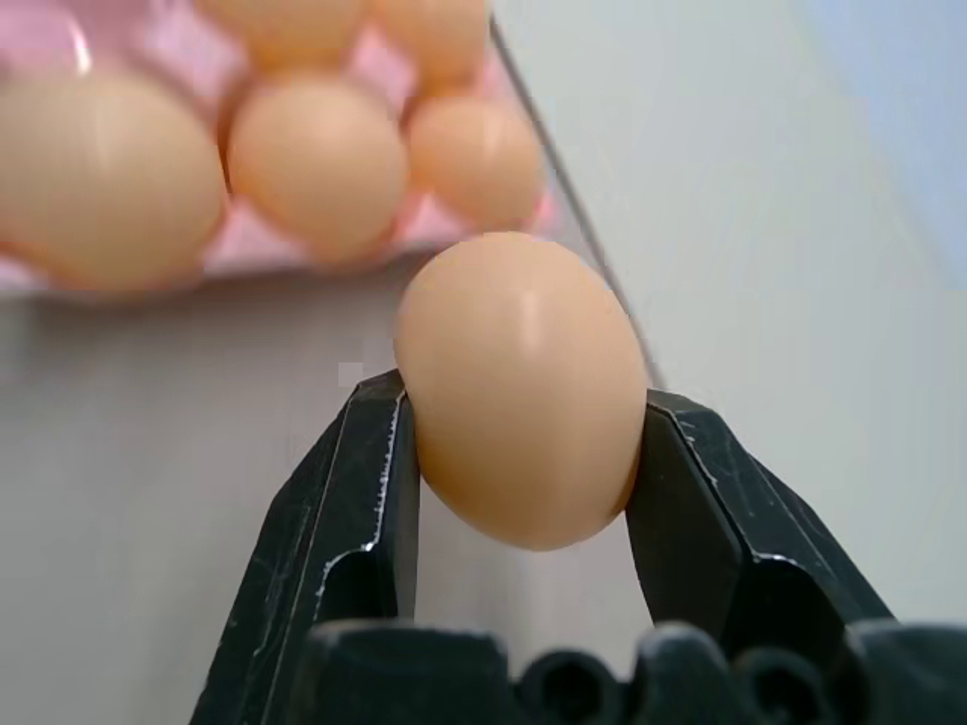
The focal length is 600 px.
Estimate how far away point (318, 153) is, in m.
0.120
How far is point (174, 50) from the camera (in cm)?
11.9
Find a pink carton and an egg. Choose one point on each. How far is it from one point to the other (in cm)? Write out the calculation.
Pink carton: pixel (159, 37), depth ≈ 11.6 cm
Egg: pixel (522, 363), depth ≈ 8.0 cm
Offset across the image ≈ 9.4 cm
Depth offset = 11.6 − 8.0 = 3.6 cm
Distance = √(offset across the image² + depth offset²) = √(9.4² + 3.6²) = 10.1 cm
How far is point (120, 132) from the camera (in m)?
0.099
